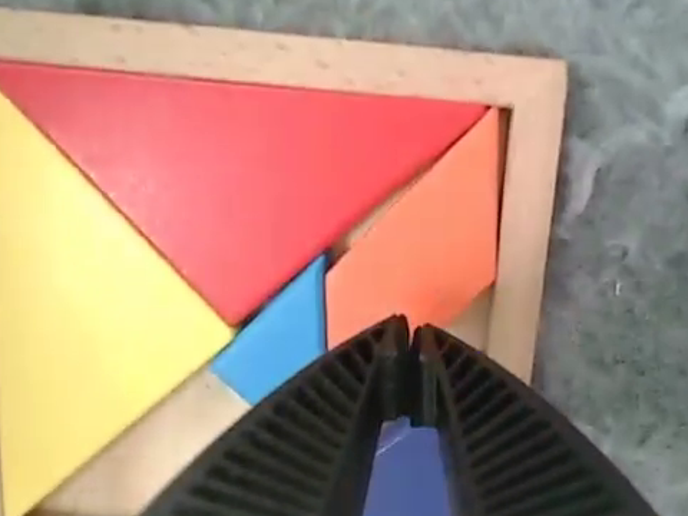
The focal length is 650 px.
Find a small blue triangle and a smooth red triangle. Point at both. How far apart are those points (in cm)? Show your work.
Small blue triangle: at (281, 340), depth: about 14.4 cm
Smooth red triangle: at (242, 178), depth: about 13.8 cm
Offset in the image plane: about 3.6 cm
Depth offset = 14.4 - 13.8 = 0.6 cm
Straight-line distance = sqrt(offset in the image plane^2 + depth offset^2) = sqrt(3.6^2 + 0.6^2) = 3.6 cm
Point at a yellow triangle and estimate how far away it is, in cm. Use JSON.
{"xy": [99, 330], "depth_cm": 14.4}
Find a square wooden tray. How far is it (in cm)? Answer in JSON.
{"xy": [526, 86], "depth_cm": 13.5}
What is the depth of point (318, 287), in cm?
14.2
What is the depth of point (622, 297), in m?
0.15
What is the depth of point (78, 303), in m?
0.14
